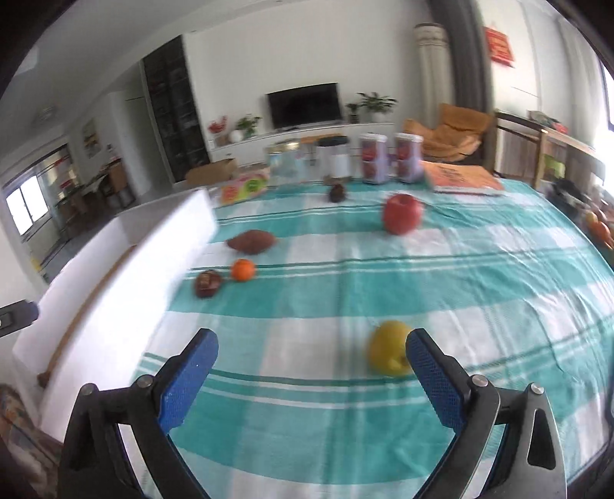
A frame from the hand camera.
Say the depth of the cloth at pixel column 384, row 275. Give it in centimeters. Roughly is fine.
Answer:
29 cm
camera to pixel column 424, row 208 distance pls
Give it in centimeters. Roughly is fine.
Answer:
41 cm
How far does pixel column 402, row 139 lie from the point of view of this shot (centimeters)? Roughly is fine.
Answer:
46 cm
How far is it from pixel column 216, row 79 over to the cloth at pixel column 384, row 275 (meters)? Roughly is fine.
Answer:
3.34 m
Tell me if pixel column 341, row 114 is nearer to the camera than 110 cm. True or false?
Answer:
false
